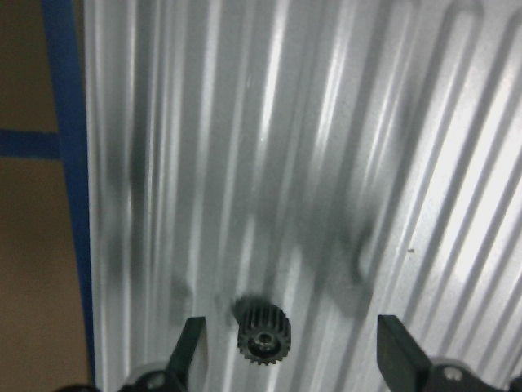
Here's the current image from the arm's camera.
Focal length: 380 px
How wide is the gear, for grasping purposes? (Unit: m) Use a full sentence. Width-wise, the gear comes in at 0.021 meters.
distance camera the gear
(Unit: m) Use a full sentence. The gear is at a depth of 0.153 meters.
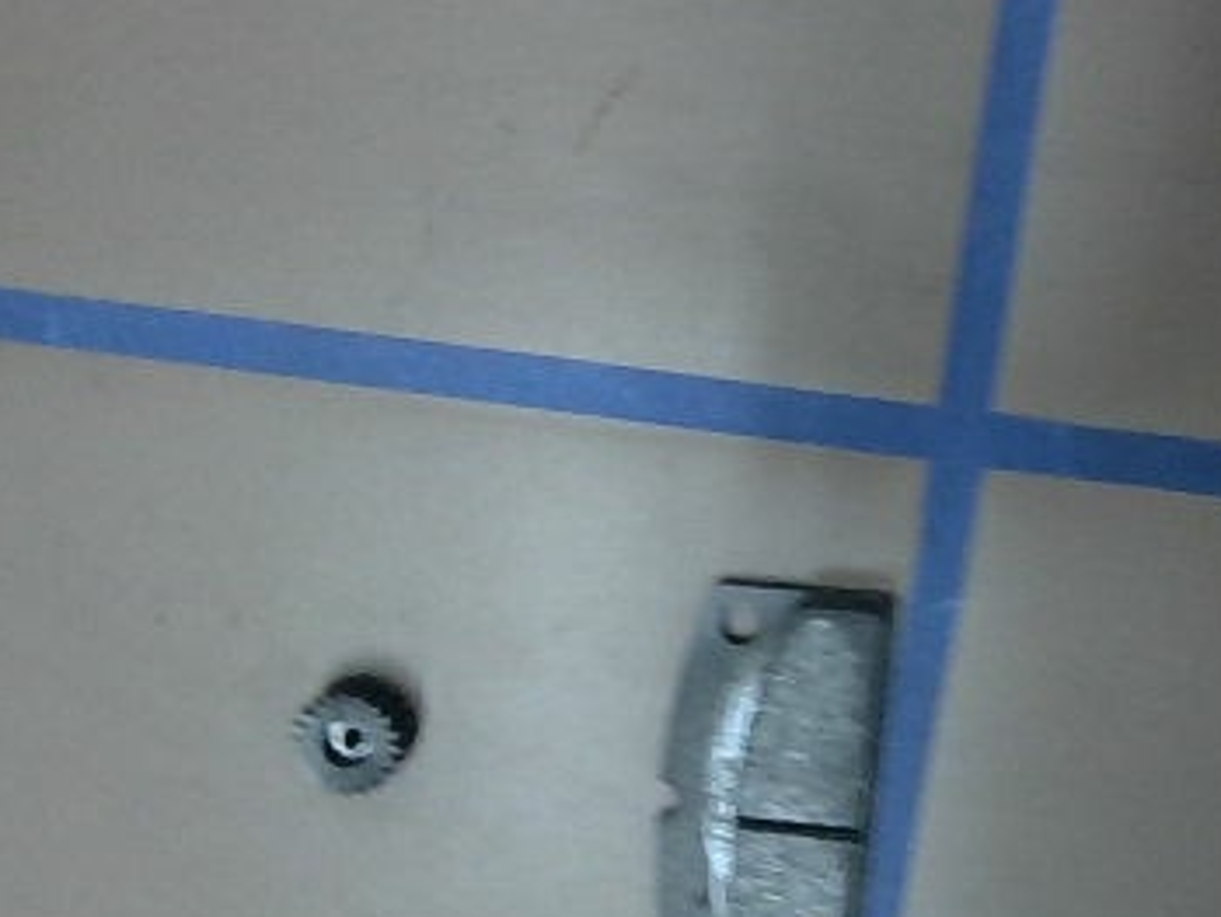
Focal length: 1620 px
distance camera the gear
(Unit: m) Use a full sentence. The gear is at a depth of 0.308 meters.
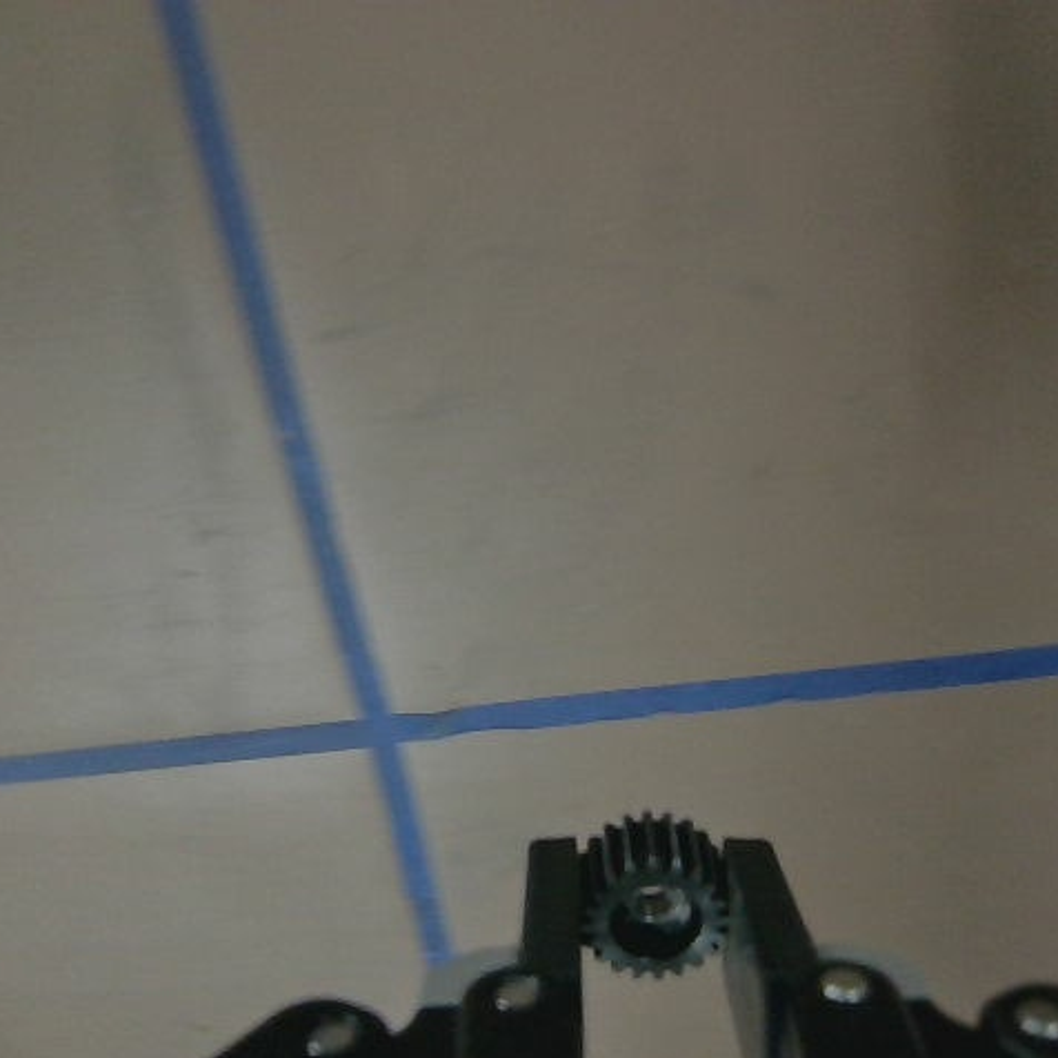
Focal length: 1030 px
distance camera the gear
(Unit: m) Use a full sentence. The gear is at a depth of 0.143 meters.
